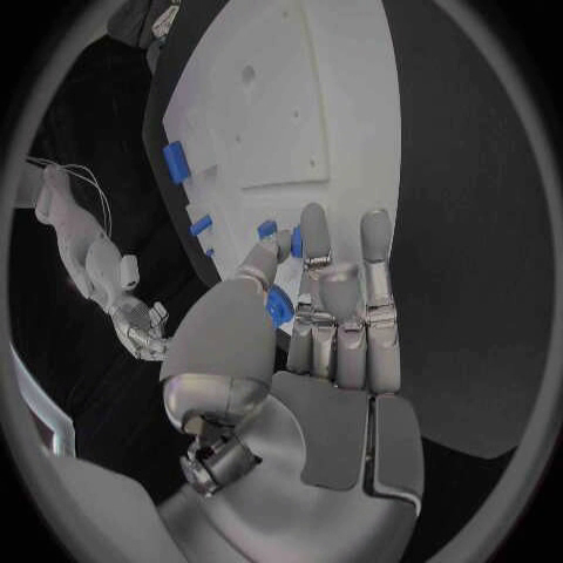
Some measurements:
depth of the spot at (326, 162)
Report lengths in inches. 3.8 in
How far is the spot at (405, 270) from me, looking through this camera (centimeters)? 10.6 cm
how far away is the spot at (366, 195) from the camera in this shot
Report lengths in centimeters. 9.6 cm
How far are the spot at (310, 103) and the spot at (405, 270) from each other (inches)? 4.7 in
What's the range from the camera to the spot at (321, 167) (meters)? 0.098 m
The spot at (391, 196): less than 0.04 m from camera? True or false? false
